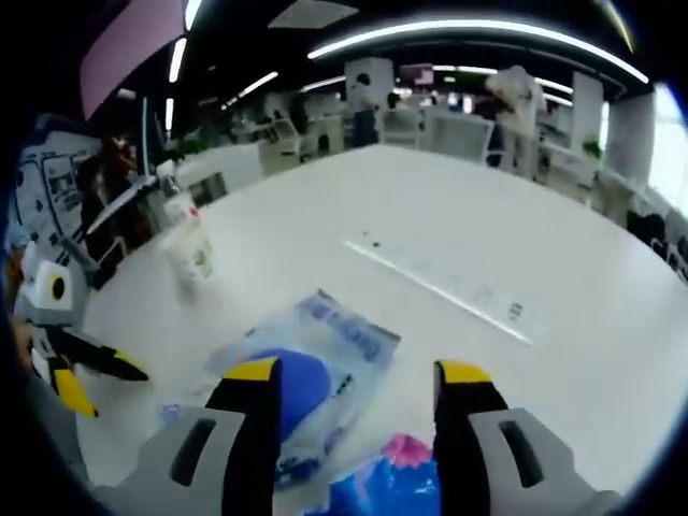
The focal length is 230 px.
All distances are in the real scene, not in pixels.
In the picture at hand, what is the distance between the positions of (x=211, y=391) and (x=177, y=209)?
0.268 m

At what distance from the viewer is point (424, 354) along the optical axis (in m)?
0.181

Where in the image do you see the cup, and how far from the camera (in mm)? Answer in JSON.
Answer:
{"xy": [194, 253], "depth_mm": 239}

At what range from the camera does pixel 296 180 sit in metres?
0.584

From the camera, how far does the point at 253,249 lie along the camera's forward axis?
0.331 meters

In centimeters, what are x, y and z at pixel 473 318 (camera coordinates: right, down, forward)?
(11.8, 5.7, 20.2)

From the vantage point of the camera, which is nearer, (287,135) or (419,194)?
(419,194)

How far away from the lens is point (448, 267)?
264 mm

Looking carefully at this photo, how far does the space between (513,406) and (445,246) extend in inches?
8.72

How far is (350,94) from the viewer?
2.739m

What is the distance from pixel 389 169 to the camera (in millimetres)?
588

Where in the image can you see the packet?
(392, 478)

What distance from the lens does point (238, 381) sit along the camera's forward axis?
0.073 meters

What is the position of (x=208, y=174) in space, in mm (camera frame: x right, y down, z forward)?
(-1225, -728, 1504)

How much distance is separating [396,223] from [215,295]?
0.942 feet

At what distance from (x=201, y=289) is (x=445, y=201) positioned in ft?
1.455

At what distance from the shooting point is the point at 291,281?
268 mm

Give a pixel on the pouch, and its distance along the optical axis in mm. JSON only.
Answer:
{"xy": [301, 371], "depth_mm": 165}

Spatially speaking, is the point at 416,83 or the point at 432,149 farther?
the point at 416,83

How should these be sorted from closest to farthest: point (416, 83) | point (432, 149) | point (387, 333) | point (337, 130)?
point (387, 333) → point (432, 149) → point (416, 83) → point (337, 130)
